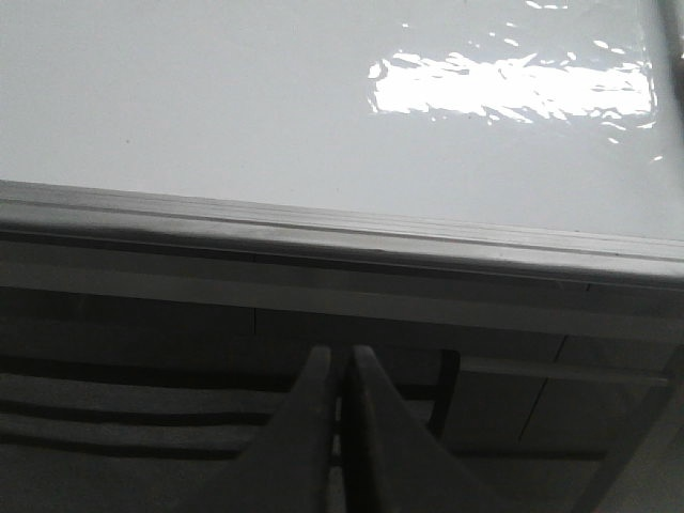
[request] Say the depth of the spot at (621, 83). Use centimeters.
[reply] 25.7 centimetres.
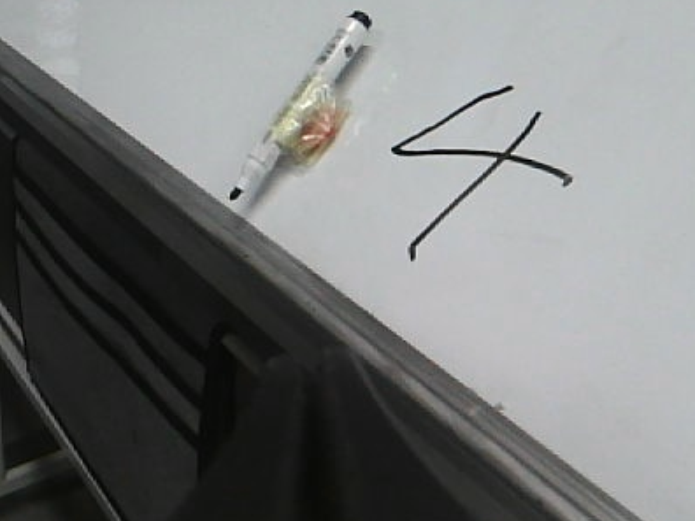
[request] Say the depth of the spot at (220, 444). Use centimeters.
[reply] 64.3 centimetres.
